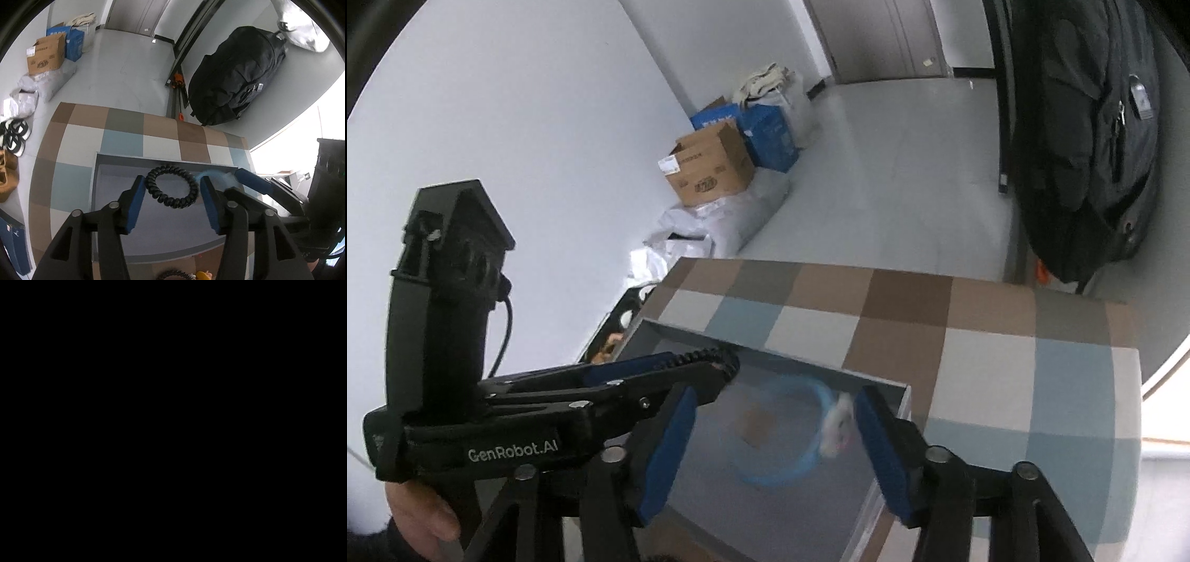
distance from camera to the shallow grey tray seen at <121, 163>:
126 mm
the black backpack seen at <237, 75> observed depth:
322 mm
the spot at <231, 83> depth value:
350 mm
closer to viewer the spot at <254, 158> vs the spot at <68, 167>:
The spot at <68, 167>
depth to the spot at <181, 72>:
1111 mm
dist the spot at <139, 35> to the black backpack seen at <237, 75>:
2033 mm
